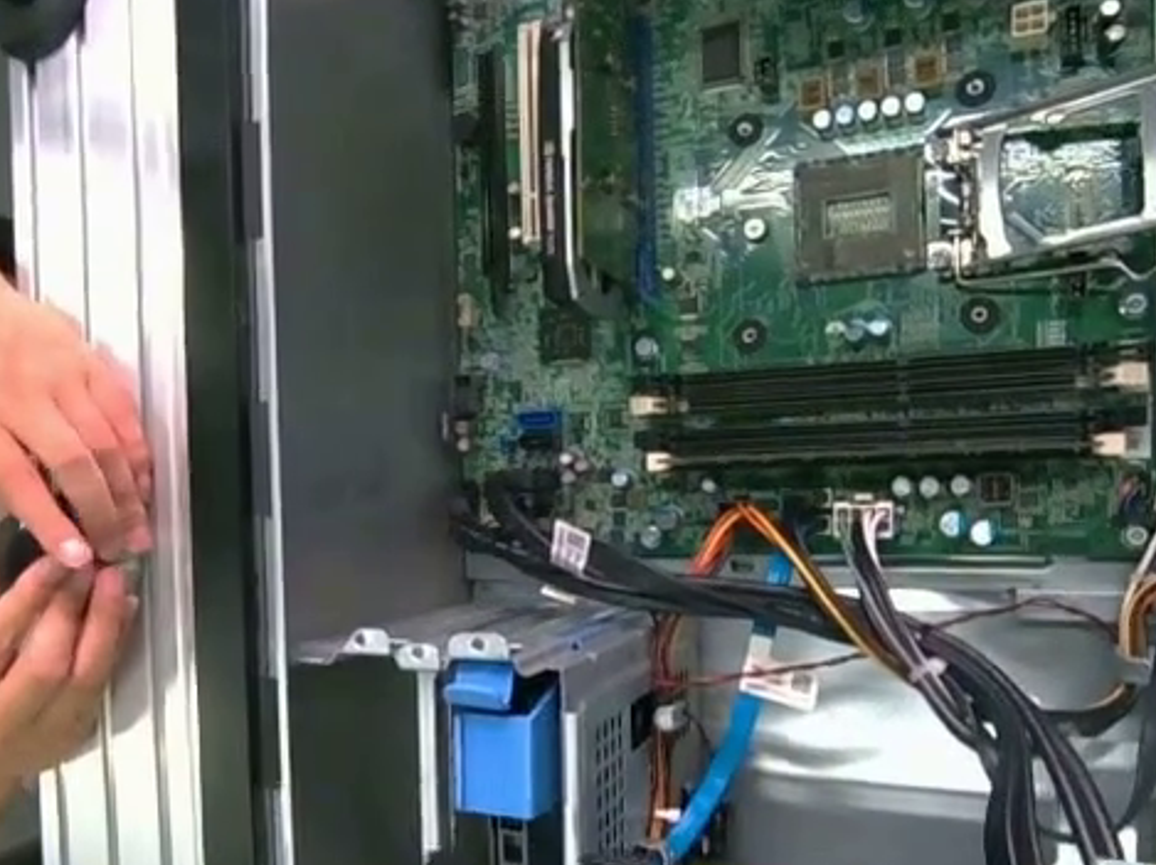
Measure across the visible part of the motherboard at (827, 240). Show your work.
True span ≈ 24.3 cm
Edge pixels: (459, 240), (1154, 240)
Span in pixels = 1154 - 459 = 695 px
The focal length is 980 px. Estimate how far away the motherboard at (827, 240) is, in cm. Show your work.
Distance from the camera = focal length * true span / span in pixels = 980 * 24.3 / 695 = 34.3 cm
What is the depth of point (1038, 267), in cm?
31.3
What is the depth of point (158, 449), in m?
0.512
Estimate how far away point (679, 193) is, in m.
0.366
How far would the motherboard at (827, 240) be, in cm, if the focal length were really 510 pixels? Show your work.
Distance from the camera = focal length * true span / span in pixels = 510 * 24.3 / 695 = 17.8 cm
